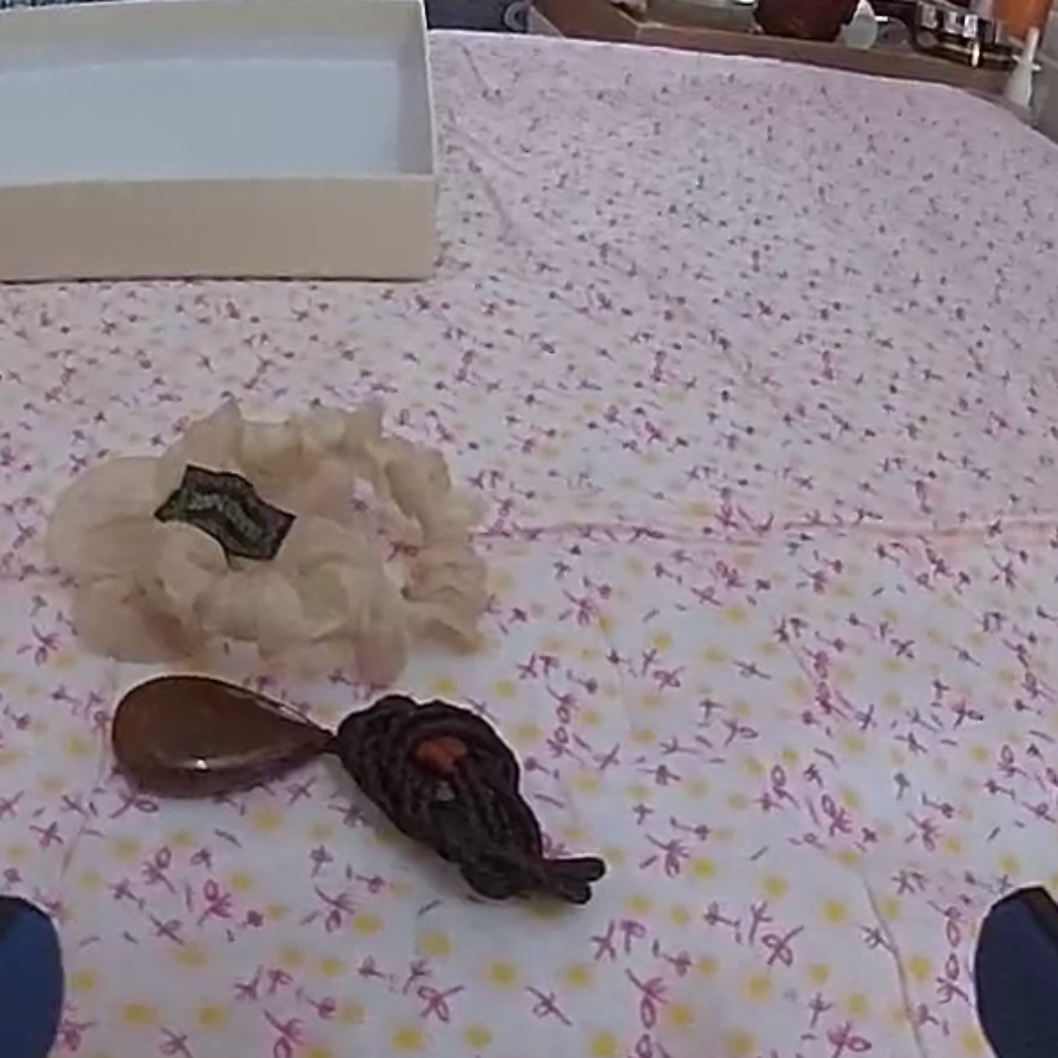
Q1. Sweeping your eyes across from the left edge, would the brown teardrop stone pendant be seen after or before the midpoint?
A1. Before

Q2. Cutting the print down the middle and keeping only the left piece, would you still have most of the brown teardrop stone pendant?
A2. Yes

